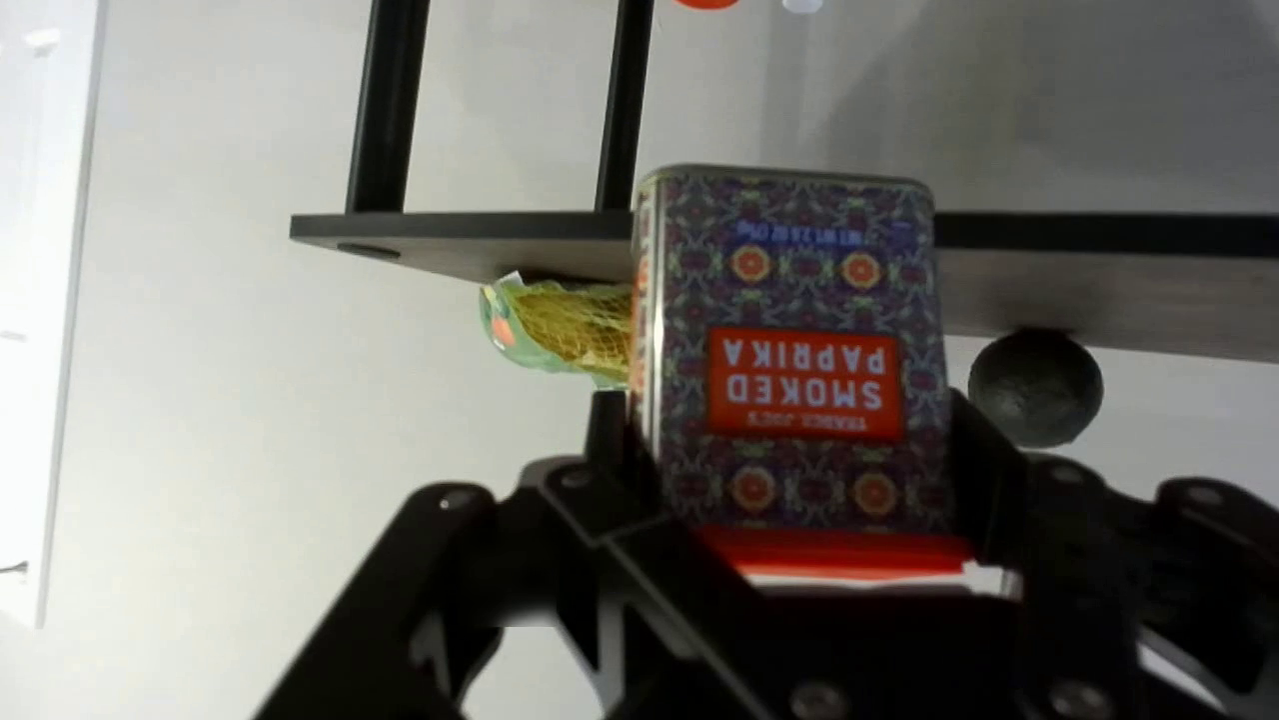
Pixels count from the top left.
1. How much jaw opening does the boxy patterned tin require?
approximately 2.3 inches
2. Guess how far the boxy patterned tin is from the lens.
approximately 5.2 inches
